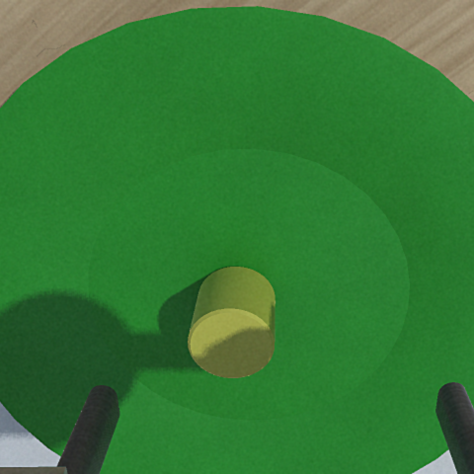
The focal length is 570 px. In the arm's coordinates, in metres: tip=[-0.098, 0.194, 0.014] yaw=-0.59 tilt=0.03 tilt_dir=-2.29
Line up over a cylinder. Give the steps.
Cylinder: pixel (233, 323)
Where the gripper would land: (279, 230)
Offset right in the picture ≈ -0.016 m
Offset up in the picture ≈ -0.021 m
Picture right, in the arm's axes = (cos(yaw), sin(yaw)) = (cos(-0.59), sin(-0.59)) = (0.831, -0.556)
Picture up, in the arm's axes = (-sin(yaw), cos(yaw)) = (0.556, 0.831)
Move = offset right × picture right + offset up × picture up = -0.016 × (0.831, -0.556) + (-0.021) × (0.556, 0.831) = (-0.025, -0.009) m
Target = tip + move = (-0.098, 0.194) + (-0.025, -0.009) = (-0.123, 0.185) m
Length of the move = √((-0.025)² + (-0.009)²) = 0.027 m
Lined up to begin with (within 0.02 m)? 0.027 ≥ 0.02, so no
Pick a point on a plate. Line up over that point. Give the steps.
Plate: pixel (270, 190)
Where the gripper would land: (279, 230)
Offset right in the picture ≈ -0.003 m
Offset up in the picture ≈ 0.017 m
Picture right, in the arm's axes = (cos(yaw), sin(yaw)) = (cos(-0.59), sin(-0.59)) = (0.831, -0.556)
Picture up, in the arm's axes = (-sin(yaw), cos(yaw)) = (0.556, 0.831)
Move = offset right × picture right + offset up × picture up = -0.003 × (0.831, -0.556) + 0.017 × (0.556, 0.831) = (0.007, 0.016) m
Target = tip + move = (-0.098, 0.194) + (0.007, 0.016) = (-0.091, 0.210) m
Length of the move = √(0.007² + 0.016²) = 0.017 m
Lined up to begin with (within 0.02 m)? 0.017 < 0.02, so yes
